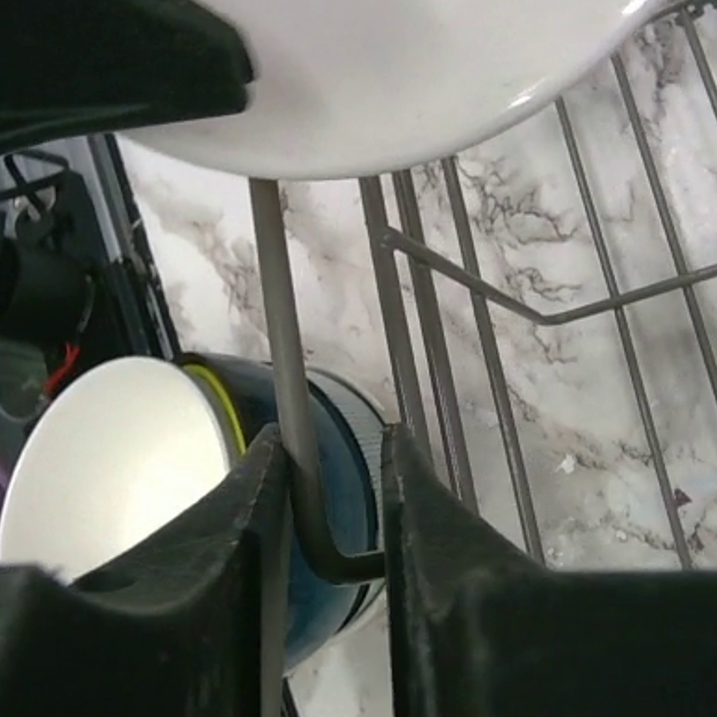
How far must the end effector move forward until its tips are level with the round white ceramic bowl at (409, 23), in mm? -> Roughly 42 mm.
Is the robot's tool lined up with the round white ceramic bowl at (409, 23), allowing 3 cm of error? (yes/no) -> No.
